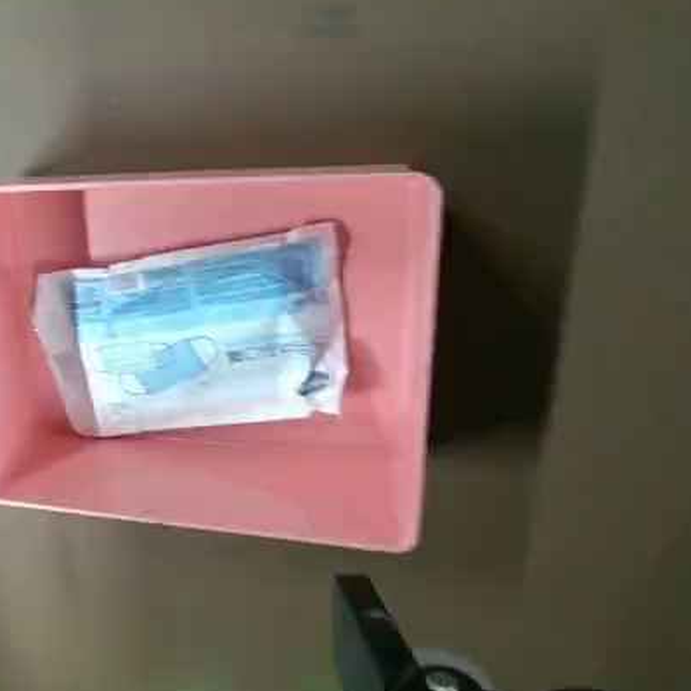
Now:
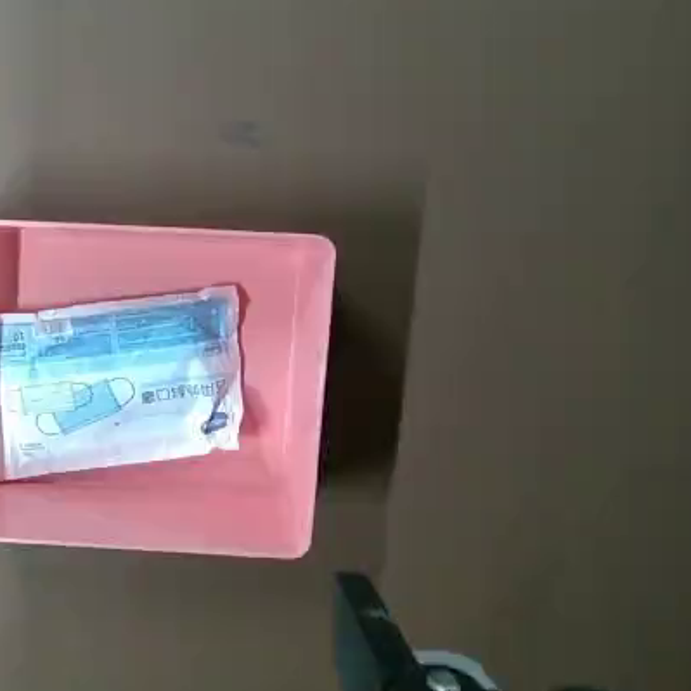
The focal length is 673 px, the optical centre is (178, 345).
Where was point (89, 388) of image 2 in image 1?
[169, 348]
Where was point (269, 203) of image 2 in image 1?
[371, 114]
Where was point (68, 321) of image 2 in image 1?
[141, 275]
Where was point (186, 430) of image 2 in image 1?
[280, 391]
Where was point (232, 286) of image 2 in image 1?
[329, 223]
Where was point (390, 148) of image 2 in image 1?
[545, 15]
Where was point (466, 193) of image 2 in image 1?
[668, 67]
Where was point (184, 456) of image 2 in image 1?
[282, 418]
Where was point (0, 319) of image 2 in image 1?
[73, 275]
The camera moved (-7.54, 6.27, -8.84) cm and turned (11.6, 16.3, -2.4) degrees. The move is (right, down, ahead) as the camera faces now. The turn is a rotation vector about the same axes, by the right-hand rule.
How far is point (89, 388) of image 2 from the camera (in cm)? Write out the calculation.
Match in image 1: (169, 348)
Lens distortion: small
Without the rotation = (169, 348) rotated by (-11.6, -16.3, 2.4) degrees = (-35, 486)
Shift in x = -35 - 89 = -124 px
Pixels from centre = -35 - 178 = -213 px
Depth = (focal length * move right - pixels from centre * move ahead) / shift = (673 * (-7.54) - (-213) * (-8.84)) / (-124) = (-5074.42 - 1882.92) / (-124) = -6957.34 / (-124) = 56.1 cm
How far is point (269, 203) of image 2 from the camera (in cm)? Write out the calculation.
Match in image 1: (371, 114)
Lens distortion: small
Without the rotation = (371, 114) rotated by (-11.6, -16.3, 2.4) degrees = (176, 269)
Shift in x = 176 - 269 = -93 px
Pixels from centre = 176 - 178 = -2 px
Depth = (focal length * move right - pixels from centre * move ahead) / shift = (673 * (-7.54) - (-2) * (-8.84)) / (-93) = (-5074.42 - 17.68) / (-93) = -5092.1 / (-93) = 54.8 cm
